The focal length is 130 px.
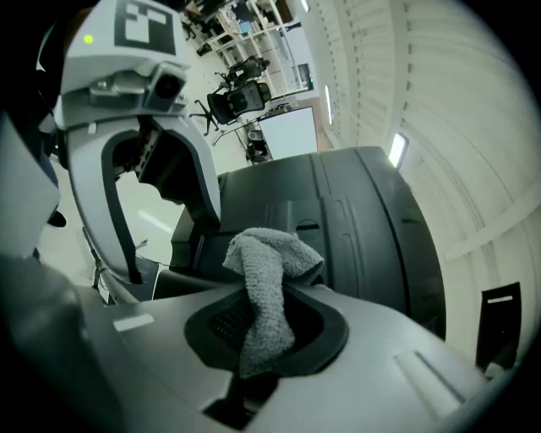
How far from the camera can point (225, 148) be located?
7.819ft

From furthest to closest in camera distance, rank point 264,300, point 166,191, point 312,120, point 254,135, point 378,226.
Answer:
point 254,135 > point 312,120 > point 378,226 > point 166,191 > point 264,300

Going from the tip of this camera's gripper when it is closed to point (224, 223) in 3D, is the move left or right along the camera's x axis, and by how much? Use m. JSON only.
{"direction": "left", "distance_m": 0.122}

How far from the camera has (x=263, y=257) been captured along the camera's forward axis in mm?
96

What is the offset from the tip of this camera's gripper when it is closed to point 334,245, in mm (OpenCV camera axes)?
(81, -18, 32)

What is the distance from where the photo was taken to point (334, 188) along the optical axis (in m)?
0.28

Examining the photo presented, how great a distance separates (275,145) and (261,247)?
250.6 cm

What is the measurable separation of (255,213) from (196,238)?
0.616 feet

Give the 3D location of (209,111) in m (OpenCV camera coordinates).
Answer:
(-1.052, -1.790, 1.693)

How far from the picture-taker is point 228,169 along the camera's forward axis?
2496 mm

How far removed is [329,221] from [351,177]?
8.27 inches

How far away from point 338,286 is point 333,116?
16.018 feet

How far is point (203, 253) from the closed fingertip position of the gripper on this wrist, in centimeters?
27.8

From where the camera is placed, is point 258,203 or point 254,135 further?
point 254,135

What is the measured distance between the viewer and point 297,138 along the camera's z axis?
6.721 feet

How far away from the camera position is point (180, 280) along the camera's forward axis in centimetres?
25.1

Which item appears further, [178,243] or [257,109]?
[257,109]

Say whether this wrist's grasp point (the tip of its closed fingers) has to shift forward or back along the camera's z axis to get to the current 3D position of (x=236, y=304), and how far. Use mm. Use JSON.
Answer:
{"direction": "back", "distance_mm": 39}

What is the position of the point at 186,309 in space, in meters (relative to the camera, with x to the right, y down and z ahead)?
(-0.041, 0.045, 0.046)

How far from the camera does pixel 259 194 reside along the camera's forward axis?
35.4 cm

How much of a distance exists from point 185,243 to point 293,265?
34.6cm

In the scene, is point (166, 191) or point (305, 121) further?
point (305, 121)

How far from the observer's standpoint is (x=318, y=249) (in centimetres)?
14.3

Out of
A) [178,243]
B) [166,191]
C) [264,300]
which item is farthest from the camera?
[178,243]

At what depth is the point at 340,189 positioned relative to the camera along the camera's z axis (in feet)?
0.90

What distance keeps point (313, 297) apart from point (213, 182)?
0.398 feet

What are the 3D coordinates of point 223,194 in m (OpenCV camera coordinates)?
(-0.160, -0.074, 0.416)
